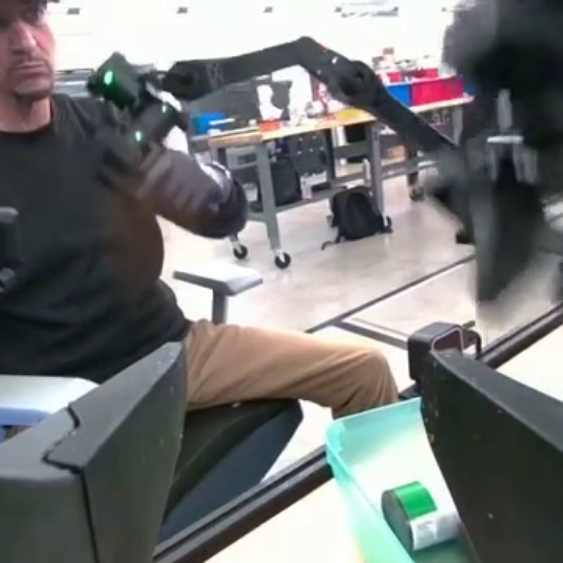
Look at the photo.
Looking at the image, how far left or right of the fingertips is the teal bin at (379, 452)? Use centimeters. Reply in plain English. In the left-right direction, the teal bin at (379, 452) is displaced from the claw by 6.5cm right.
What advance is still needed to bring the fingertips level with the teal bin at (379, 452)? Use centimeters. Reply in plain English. Along where the gripper points, the separation between its tips and the teal bin at (379, 452) is 16.8cm.
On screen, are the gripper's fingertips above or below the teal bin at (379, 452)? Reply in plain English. The gripper's fingertips appear above the teal bin at (379, 452) in the camera image.
